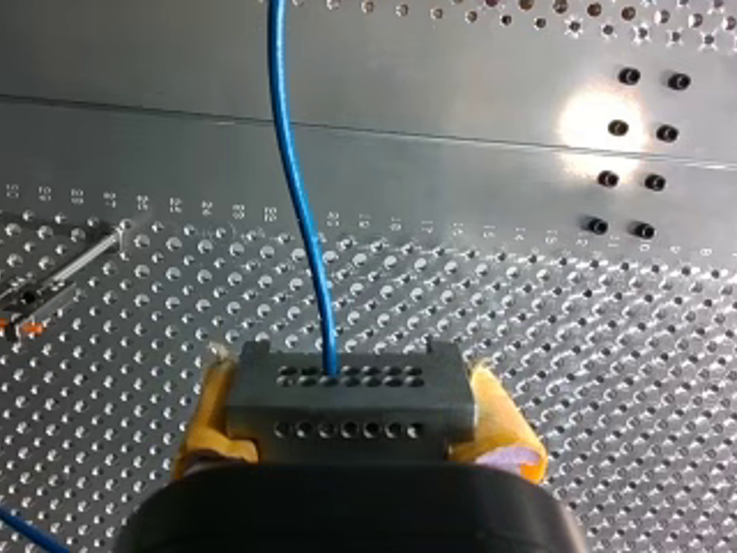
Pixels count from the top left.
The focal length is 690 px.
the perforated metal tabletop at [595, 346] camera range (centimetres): 47.2
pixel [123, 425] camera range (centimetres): 47.4
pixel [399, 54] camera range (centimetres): 41.3
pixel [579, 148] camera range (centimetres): 43.4
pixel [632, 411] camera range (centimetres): 48.7
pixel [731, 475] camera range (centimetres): 50.6
